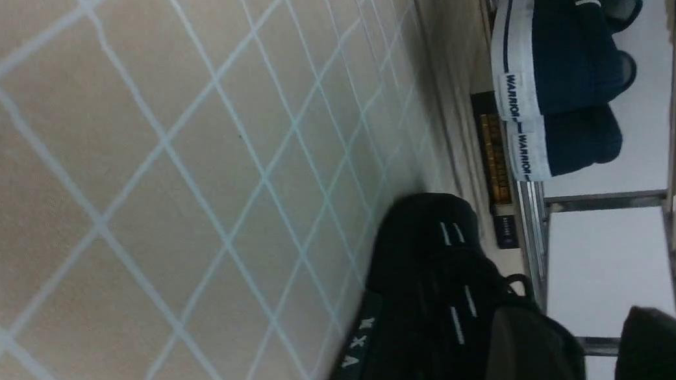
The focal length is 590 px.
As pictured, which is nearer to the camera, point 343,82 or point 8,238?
point 8,238

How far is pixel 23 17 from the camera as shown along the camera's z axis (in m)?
0.145

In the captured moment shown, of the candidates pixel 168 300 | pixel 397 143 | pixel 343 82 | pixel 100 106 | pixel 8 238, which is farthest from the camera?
pixel 397 143

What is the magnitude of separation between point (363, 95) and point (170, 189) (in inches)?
7.48

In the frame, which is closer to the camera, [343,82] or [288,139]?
[288,139]

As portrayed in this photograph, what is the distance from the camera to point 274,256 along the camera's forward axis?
0.250 m

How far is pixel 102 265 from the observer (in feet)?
0.535

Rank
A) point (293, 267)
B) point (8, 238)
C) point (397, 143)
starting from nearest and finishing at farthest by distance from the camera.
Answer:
point (8, 238) → point (293, 267) → point (397, 143)

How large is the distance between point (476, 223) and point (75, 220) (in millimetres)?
303

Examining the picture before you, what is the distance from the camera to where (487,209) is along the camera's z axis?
0.732 meters

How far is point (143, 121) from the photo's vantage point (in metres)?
0.181

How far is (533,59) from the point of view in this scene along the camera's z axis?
14.59 inches

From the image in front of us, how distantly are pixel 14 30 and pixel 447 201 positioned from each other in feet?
0.991

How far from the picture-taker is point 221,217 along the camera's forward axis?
21.6cm

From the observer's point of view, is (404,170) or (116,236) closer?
(116,236)

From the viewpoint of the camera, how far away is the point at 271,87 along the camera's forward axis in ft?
0.839

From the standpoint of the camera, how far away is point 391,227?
371 millimetres

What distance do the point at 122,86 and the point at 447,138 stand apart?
431 millimetres

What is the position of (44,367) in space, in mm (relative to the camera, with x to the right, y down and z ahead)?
(-71, 43, 144)

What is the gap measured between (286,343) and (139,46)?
13.8cm

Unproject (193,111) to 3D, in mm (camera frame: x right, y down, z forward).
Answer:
(-50, -27, 205)

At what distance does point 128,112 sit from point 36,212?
43mm

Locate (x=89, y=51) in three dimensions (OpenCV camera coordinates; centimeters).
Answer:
(-6.7, -3.8, 16.3)
